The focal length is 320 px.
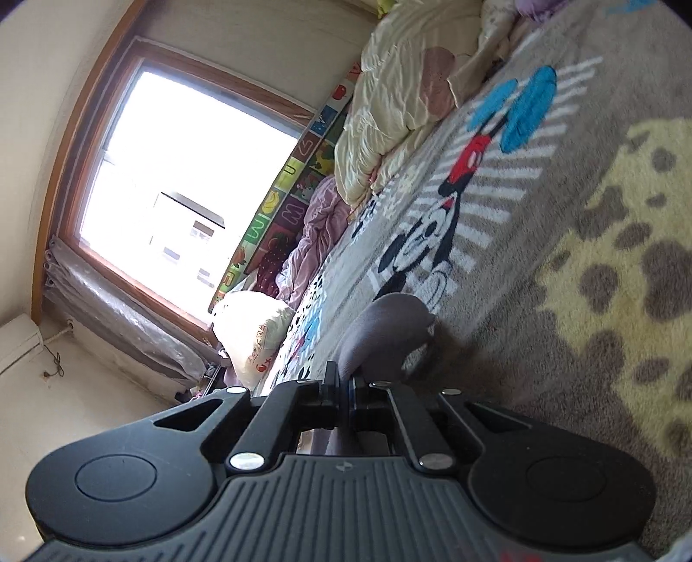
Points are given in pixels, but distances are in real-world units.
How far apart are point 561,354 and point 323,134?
1.649 metres

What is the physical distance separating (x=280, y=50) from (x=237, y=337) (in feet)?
4.932

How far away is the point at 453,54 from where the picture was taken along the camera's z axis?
19.91 inches

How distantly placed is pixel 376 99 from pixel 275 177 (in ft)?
3.727

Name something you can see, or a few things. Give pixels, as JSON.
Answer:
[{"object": "wood-framed window", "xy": [186, 186]}]

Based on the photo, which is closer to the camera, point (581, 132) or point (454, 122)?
point (581, 132)

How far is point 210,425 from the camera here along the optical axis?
6.8cm

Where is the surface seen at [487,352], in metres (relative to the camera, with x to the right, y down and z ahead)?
(0.081, 0.033, 0.166)

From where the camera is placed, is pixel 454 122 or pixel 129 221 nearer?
pixel 454 122

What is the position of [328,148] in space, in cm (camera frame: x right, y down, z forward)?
(-6.9, -74.2, 155.2)

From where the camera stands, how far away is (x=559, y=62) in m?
0.218

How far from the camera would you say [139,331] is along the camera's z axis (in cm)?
182.5

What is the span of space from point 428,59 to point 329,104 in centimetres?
105.7

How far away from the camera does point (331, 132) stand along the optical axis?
1519mm

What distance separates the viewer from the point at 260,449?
2.37 inches

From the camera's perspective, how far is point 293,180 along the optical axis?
1.606m

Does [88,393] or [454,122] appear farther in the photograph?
[88,393]

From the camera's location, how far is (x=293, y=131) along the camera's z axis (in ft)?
5.329
